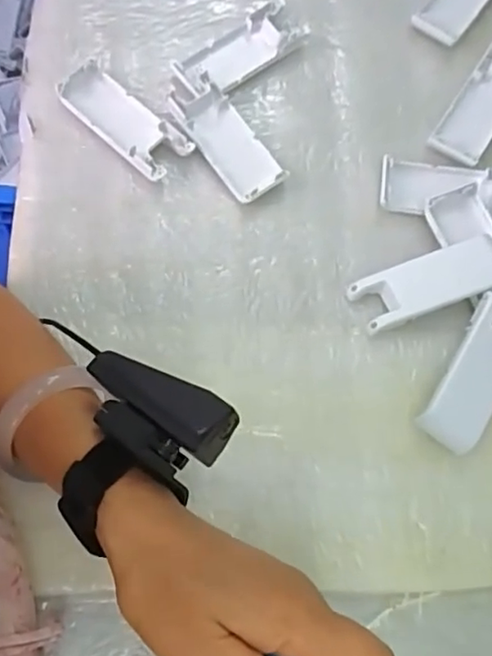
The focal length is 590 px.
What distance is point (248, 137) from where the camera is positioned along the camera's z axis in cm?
45.9

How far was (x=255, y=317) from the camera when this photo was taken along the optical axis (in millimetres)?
405

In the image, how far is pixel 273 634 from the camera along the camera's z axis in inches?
8.39

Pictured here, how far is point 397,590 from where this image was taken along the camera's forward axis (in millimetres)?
350

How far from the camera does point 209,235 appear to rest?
43.0 cm

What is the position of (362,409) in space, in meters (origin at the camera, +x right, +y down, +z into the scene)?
(0.074, 0.056, 0.391)

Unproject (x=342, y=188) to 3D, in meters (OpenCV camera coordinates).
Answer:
(0.067, -0.095, 0.462)

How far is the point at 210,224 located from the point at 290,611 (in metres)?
0.283

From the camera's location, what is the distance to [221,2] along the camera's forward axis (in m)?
0.504

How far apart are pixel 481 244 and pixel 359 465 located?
0.571ft

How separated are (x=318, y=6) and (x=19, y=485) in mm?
429

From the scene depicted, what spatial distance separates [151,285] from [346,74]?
229 millimetres

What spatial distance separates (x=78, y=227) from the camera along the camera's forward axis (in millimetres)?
425

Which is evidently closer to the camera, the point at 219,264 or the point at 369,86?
the point at 219,264

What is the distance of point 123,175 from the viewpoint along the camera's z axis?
440mm

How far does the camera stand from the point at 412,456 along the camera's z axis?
1.253 feet

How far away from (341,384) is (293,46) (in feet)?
0.887

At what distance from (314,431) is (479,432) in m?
0.103

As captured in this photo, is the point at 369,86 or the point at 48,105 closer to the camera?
the point at 48,105

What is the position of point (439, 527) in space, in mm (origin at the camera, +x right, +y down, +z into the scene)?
(118, 127, 367)
